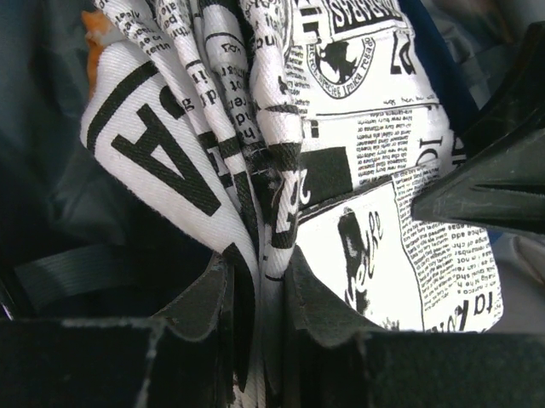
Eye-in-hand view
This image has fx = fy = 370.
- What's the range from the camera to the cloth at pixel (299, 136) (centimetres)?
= 11.7
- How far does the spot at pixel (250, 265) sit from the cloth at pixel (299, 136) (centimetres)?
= 4.4
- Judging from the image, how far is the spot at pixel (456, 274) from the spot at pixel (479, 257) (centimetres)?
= 2.7
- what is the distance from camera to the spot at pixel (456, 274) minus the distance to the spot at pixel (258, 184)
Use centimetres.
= 10.7
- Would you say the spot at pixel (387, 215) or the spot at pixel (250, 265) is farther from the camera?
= spot at pixel (387, 215)
